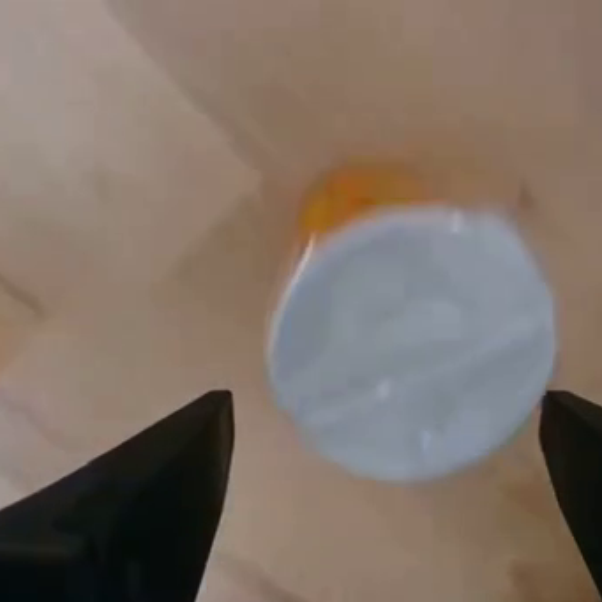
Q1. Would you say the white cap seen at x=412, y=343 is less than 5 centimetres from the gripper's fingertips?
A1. yes

